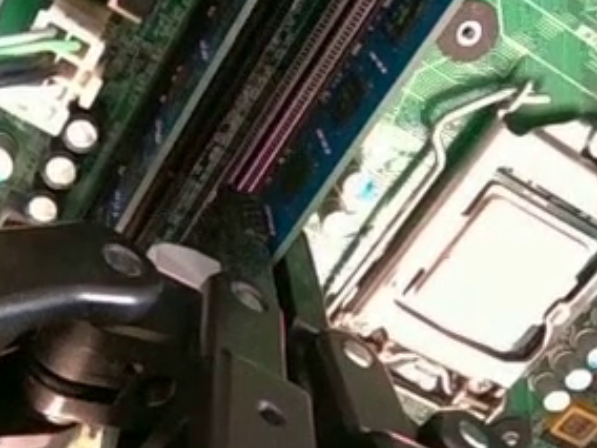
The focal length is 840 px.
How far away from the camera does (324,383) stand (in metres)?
0.123

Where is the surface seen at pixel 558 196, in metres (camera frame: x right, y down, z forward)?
(0.054, -0.005, 0.184)

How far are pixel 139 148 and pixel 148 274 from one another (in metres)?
0.049

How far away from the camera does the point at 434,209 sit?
0.181 m

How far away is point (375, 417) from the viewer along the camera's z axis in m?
0.116

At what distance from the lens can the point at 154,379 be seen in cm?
11.5

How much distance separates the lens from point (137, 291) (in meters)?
0.110

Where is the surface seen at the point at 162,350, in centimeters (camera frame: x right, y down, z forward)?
(-1.9, 1.8, 11.4)

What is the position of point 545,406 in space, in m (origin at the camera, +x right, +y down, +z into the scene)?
(0.059, 0.044, 0.206)

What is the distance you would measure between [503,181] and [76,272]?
0.103m

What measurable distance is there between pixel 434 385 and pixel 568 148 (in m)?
0.063

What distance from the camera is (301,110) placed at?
0.163m

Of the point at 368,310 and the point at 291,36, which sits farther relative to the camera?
the point at 368,310

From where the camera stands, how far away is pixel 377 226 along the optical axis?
184 mm

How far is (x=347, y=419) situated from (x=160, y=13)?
8.3cm

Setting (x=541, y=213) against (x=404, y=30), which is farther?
(x=541, y=213)

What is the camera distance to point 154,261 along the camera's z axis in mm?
130

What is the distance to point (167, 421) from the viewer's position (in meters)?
0.104

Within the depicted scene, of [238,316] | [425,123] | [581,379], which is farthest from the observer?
[581,379]

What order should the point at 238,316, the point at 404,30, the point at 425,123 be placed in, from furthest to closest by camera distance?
the point at 425,123, the point at 404,30, the point at 238,316

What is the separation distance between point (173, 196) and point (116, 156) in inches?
0.55

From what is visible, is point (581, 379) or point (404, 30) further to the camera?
point (581, 379)
